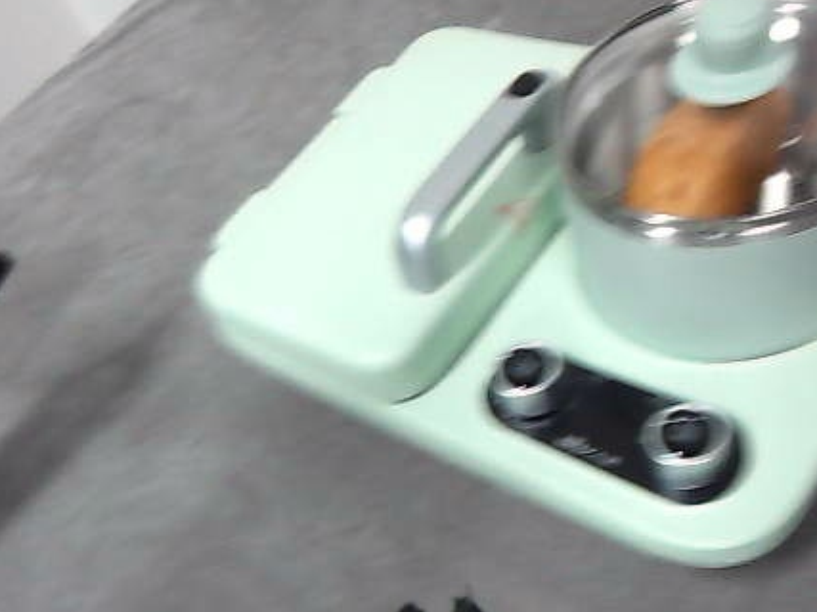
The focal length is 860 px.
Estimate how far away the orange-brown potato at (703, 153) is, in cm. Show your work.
Actual size ~ 6.1 cm
Edges: (638, 153), (777, 153)
Apparent size = 777 - 638 = 139 px
Depth = focal length * actual size / apparent size = 860 * 6.1 / 139 = 37.7 cm
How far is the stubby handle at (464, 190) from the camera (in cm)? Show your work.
Actual size ~ 13.1 cm
Edges: (404, 272), (551, 75)
Apparent size = sqrt((551 - 404)**2 + (272 - 75)**2) = 246 px
Depth = focal length * actual size / apparent size = 860 * 13.1 / 246 = 45.8 cm
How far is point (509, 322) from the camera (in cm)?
46.2
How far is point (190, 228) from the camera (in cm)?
67.7
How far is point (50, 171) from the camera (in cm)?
77.8
